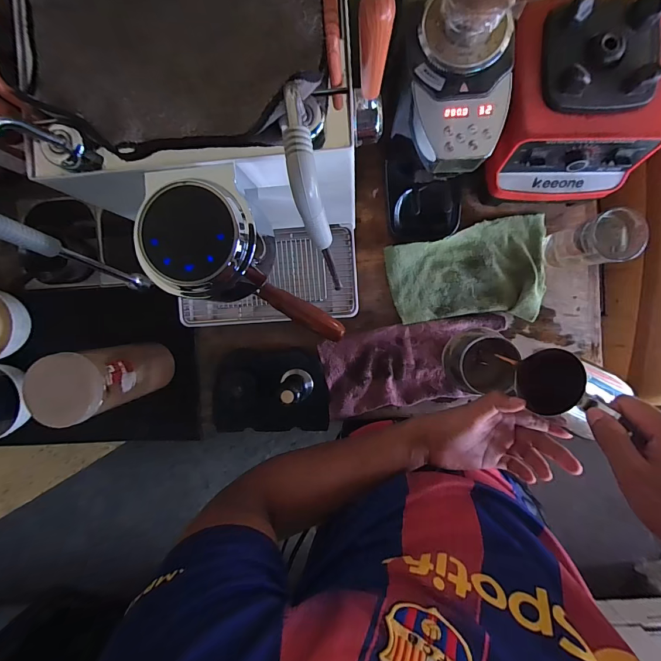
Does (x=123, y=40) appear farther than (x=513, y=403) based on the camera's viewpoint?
No

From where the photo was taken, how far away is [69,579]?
135.4 cm

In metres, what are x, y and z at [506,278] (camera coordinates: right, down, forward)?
(0.291, -0.086, 0.581)

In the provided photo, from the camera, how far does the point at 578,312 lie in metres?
0.59

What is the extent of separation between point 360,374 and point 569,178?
1.390 feet

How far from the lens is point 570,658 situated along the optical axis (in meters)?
0.25

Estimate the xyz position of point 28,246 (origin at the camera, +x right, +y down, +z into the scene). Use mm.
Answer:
(-254, -71, 296)

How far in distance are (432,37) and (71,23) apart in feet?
1.07

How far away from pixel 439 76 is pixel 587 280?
16.97 inches

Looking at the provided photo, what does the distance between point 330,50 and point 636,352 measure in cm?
70.9

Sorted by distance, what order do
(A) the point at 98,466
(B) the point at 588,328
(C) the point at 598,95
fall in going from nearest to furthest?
1. (C) the point at 598,95
2. (B) the point at 588,328
3. (A) the point at 98,466

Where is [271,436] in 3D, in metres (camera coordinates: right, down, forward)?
(-0.226, 0.403, 1.366)

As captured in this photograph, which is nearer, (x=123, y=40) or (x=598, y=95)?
(x=123, y=40)

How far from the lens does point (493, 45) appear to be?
1.109 ft

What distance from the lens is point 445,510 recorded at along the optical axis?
368mm

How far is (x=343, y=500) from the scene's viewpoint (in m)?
0.38

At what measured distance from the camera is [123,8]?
28.8 cm

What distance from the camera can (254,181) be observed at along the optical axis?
0.36 meters

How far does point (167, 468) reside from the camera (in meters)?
1.59

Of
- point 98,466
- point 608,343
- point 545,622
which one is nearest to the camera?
point 545,622

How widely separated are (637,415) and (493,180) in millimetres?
359

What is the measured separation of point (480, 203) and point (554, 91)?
0.19m

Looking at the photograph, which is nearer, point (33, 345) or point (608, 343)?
point (33, 345)
